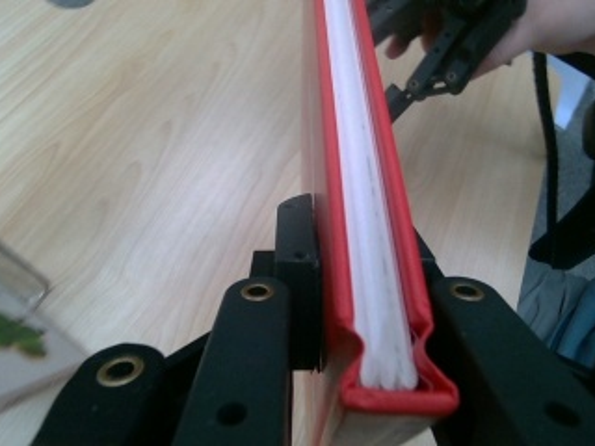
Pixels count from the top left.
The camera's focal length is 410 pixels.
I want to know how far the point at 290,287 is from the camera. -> It's 81 millimetres away.
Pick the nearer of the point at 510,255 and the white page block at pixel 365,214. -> The white page block at pixel 365,214 is in front.
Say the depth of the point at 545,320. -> Depth: 368 millimetres.
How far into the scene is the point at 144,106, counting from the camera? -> Roughly 361 millimetres.
